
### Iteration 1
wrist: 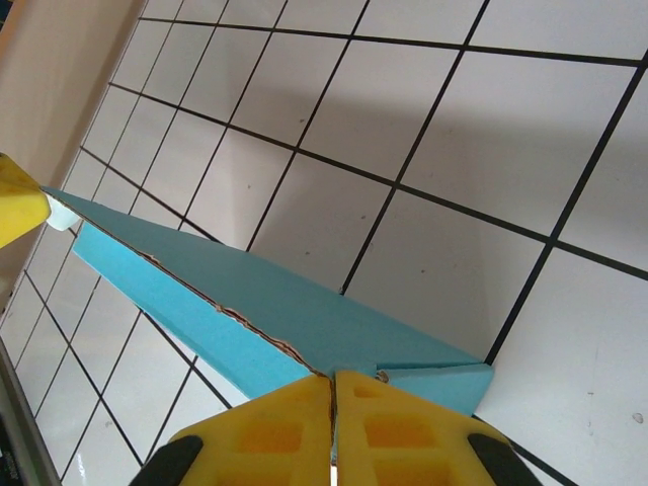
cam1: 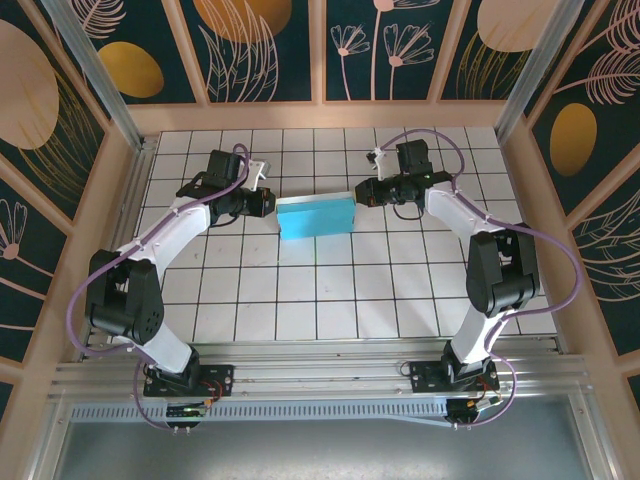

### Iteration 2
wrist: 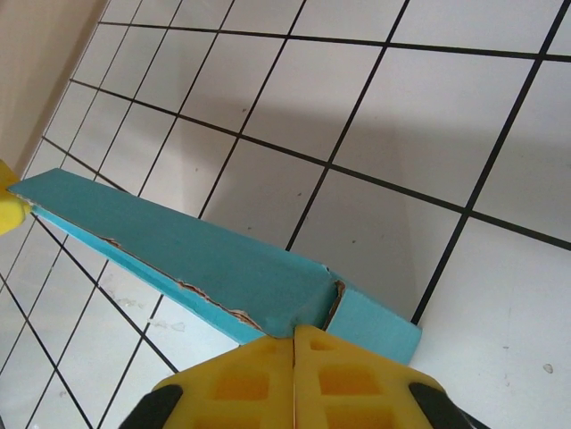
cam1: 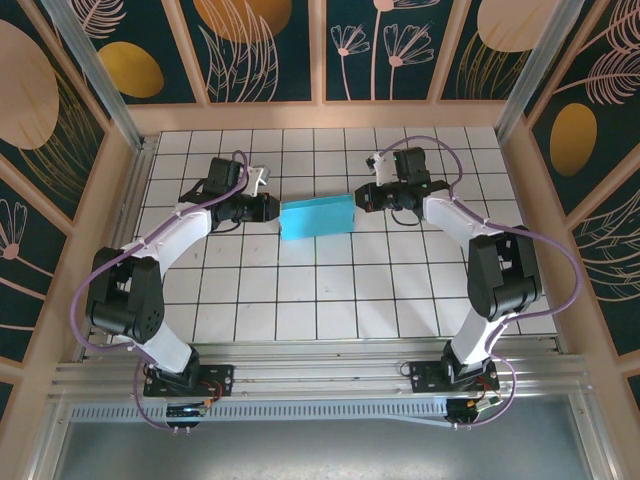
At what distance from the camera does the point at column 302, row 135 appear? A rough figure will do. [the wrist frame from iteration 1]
Approximately 33cm.
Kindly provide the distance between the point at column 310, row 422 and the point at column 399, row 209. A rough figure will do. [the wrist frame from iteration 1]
Approximately 21cm.
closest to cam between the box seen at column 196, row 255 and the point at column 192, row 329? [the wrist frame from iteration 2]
The box seen at column 196, row 255.
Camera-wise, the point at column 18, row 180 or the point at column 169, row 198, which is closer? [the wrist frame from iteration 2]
The point at column 18, row 180.
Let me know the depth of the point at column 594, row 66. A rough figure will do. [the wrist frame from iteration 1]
Approximately 21cm.
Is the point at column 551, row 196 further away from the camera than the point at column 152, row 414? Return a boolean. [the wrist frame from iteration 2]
True
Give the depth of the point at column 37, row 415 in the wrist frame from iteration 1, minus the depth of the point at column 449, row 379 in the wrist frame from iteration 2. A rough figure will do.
28cm.
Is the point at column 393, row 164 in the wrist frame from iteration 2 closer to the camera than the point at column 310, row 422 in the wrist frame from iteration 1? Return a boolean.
False
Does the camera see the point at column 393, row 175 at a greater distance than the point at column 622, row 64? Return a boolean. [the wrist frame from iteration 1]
True
